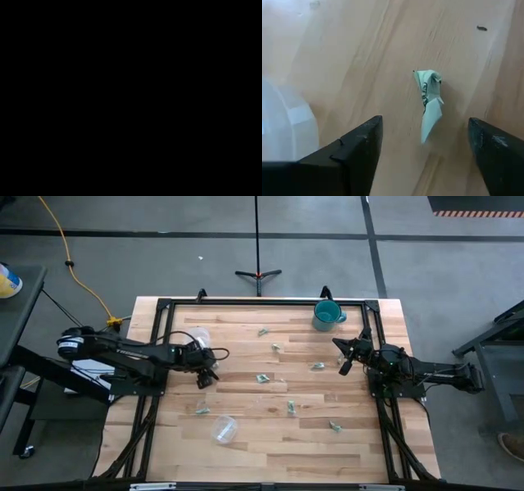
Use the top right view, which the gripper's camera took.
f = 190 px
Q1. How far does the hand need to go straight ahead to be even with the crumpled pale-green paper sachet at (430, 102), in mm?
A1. approximately 11 millimetres

